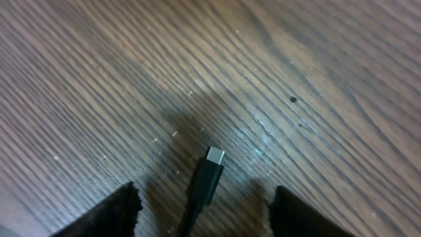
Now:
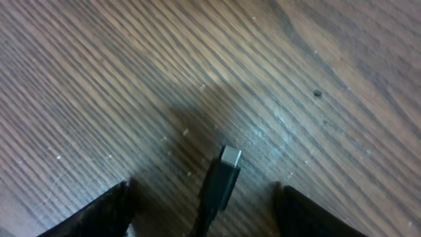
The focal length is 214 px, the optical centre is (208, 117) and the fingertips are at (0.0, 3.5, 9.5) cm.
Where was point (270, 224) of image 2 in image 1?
[251, 216]
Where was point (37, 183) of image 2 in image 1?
[36, 182]
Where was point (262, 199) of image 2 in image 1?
[244, 194]
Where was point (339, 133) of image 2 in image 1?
[313, 135]
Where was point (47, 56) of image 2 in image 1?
[46, 64]
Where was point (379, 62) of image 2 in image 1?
[347, 72]
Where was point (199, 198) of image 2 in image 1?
[187, 194]
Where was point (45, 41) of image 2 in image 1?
[44, 50]
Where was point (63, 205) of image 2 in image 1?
[60, 202]
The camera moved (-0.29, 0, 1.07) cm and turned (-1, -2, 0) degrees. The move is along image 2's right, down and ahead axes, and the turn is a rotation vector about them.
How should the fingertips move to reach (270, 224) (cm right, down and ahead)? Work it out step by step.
In image 1: (251, 216)
Lens distortion: small
Without the rotation = (251, 216) rotated by (1, 2, 0) degrees = (258, 212)
Shift in x = 258 − 270 = -12 px
Pixels from centre = 258 − 208 = 50 px
Depth = (focal length × move right − pixels from centre × move ahead) / shift = (214 × (-0.29) − 50 × 1.07) / (-12) = (-62.06 − 53.5) / (-12) = -115.56 / (-12) = 9.6 cm
Right of the camera = (x − centre x) × depth / focal length = (270 − 208) × 9.6 / 214 = 2.8 cm
Down from the camera = (y − centre y) × depth / focal length = (224 − 117) × 9.6 / 214 = 4.8 cm
From the fingertips = (right, down, depth) − fingertips = (2.8, 4.8, 9.6) − (0.0, 3.5, 9.5) = (2.8, 1.3, 0.1) cm
If I closed now, would that point be between the fingertips? maybe
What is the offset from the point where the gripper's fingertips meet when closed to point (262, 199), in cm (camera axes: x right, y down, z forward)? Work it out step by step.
In image 1: (244, 194)
Lens distortion: small
Without the rotation = (244, 194) rotated by (1, 2, 0) degrees = (251, 190)
Shift in x = 251 − 262 = -11 px
Pixels from centre = 251 − 208 = 43 px
Depth = (focal length × move right − pixels from centre × move ahead) / shift = (214 × (-0.29) − 43 × 1.07) / (-11) = (-62.06 − 46.01) / (-11) = -108.07 / (-11) = 9.8 cm
Right of the camera = (x − centre x) × depth / focal length = (262 − 208) × 9.8 / 214 = 2.5 cm
Down from the camera = (y − centre y) × depth / focal length = (199 − 117) × 9.8 / 214 = 3.8 cm
From the fingertips = (right, down, depth) − fingertips = (2.5, 3.8, 9.8) − (0.0, 3.5, 9.5) = (2.5, 0.3, 0.3) cm
If I closed now, would that point be between the fingertips? maybe
